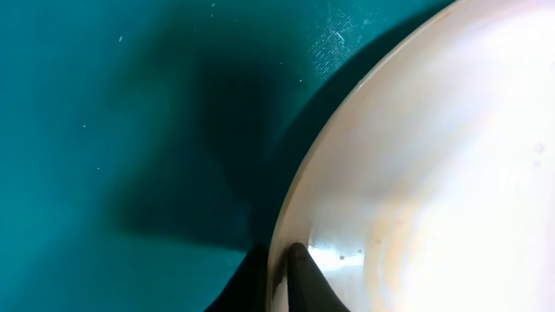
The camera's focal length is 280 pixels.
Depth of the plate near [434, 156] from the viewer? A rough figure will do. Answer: Maybe 88 mm.
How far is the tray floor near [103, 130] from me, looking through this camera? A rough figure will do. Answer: It's about 88 mm away.
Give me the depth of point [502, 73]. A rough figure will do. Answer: About 83 mm.
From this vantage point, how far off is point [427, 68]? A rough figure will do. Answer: About 81 mm.
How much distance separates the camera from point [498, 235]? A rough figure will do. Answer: Looks like 95 mm.
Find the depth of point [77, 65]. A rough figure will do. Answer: Depth: 83 mm.
